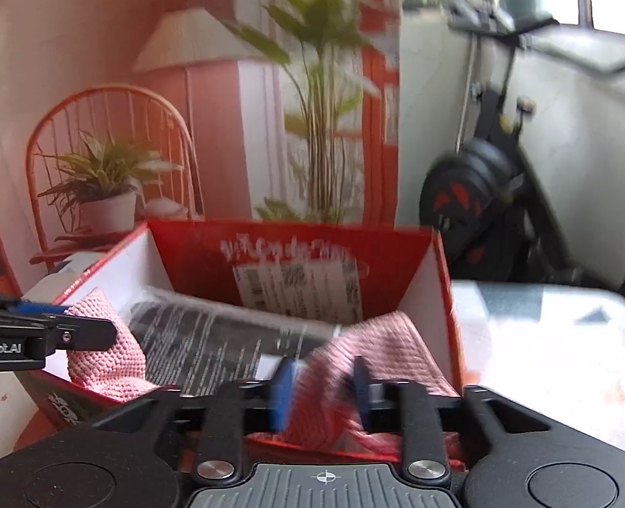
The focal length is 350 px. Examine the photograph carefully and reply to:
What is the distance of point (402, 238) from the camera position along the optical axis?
0.34m

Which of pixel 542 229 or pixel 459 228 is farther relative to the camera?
pixel 459 228

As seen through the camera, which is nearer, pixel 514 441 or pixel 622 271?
pixel 514 441

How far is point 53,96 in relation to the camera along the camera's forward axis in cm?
60.6

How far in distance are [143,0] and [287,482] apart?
0.88 metres

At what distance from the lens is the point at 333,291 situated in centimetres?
38.9

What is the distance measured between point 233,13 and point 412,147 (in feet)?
2.77

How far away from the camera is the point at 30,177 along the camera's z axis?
660 millimetres

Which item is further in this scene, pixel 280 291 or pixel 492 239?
pixel 492 239

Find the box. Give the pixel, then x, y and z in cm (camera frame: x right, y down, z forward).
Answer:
[291,256], at (-2.2, 0.3, 37.8)

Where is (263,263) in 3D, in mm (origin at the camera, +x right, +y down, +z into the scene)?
(-53, 10, 389)

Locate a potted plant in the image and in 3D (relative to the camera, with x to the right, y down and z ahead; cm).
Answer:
[104,184], at (-49.2, -17.3, 74.3)

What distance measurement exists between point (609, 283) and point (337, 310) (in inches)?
28.48

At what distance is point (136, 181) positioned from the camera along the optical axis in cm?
76.9

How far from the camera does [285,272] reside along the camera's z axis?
0.39 meters

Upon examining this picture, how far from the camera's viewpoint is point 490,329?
1.303 feet

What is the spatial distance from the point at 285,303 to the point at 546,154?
3.655ft

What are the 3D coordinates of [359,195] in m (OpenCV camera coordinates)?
(0.125, -0.158, 0.967)

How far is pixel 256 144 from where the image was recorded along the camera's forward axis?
2.703 feet
